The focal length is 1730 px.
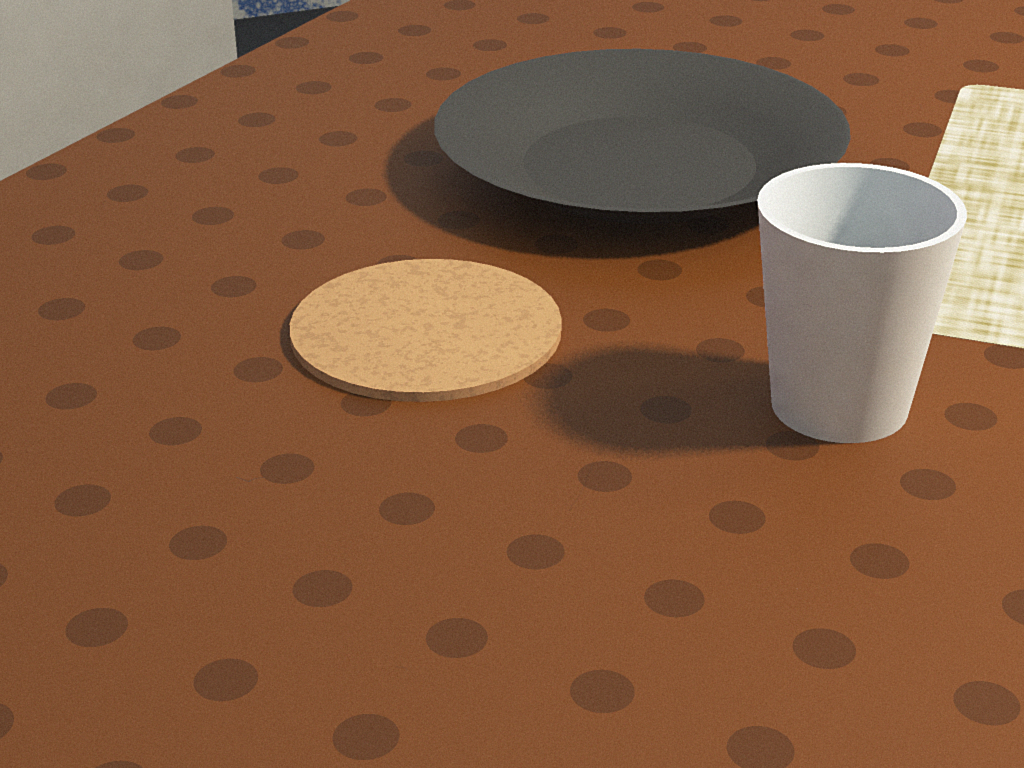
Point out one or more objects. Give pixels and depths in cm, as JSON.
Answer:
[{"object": "coaster", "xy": [425, 330], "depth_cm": 65.0}]

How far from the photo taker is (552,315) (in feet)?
2.163

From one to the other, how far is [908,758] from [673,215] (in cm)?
31.0

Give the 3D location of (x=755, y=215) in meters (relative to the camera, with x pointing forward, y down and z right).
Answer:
(0.742, -0.072, 0.105)

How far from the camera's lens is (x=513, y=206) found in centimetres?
75.1

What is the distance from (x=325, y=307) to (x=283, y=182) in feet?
0.419

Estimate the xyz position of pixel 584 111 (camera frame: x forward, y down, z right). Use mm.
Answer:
(825, -130, 35)

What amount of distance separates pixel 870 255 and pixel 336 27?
48.1 cm

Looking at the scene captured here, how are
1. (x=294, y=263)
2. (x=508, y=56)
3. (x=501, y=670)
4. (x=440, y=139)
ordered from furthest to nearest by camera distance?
(x=508, y=56) > (x=440, y=139) > (x=294, y=263) > (x=501, y=670)

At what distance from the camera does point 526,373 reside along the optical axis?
24.72 inches

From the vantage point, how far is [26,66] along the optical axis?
1.653m

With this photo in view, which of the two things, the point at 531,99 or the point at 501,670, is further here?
the point at 531,99

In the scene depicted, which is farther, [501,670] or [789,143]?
[789,143]

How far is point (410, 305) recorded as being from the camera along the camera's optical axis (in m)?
0.667

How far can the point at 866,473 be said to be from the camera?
574 millimetres

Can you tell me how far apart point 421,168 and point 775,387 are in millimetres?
250

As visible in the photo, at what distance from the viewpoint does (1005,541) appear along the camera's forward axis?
541mm

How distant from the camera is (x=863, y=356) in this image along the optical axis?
56.6 centimetres
